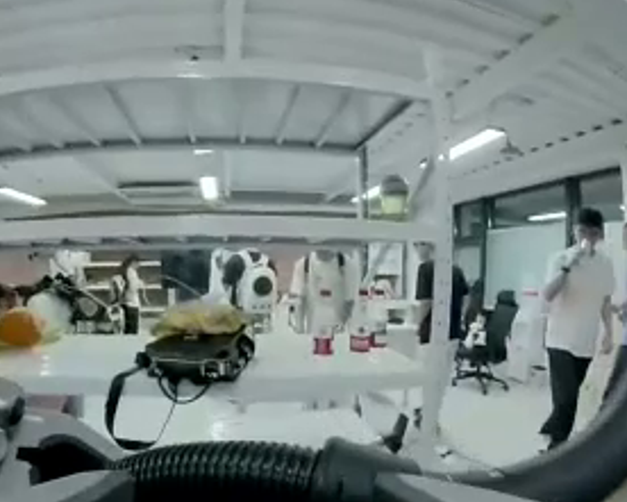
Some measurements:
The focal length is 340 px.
measured depth of point (x=12, y=228):
0.71 m
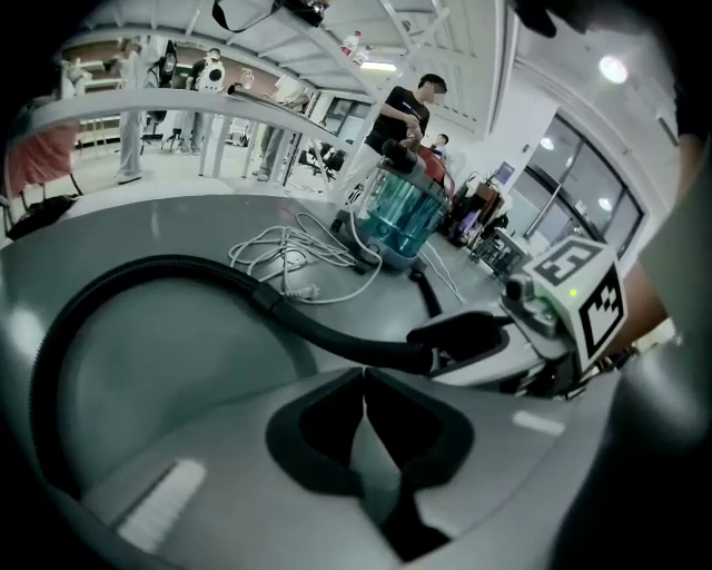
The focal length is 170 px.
measured depth of point (x=371, y=198):
0.54 m
